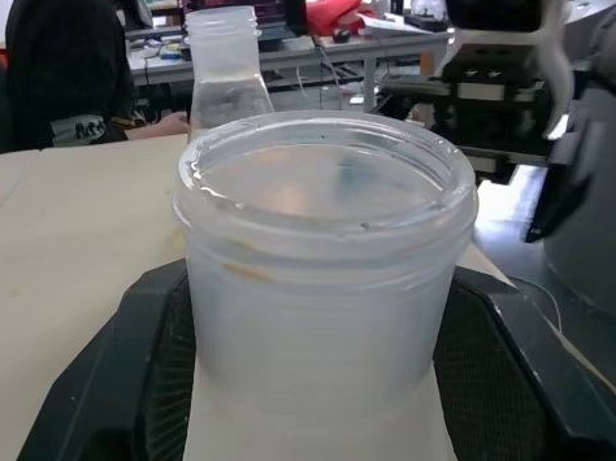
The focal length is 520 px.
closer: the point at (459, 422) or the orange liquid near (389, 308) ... Orange liquid not found
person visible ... Yes
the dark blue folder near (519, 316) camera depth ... Not in view
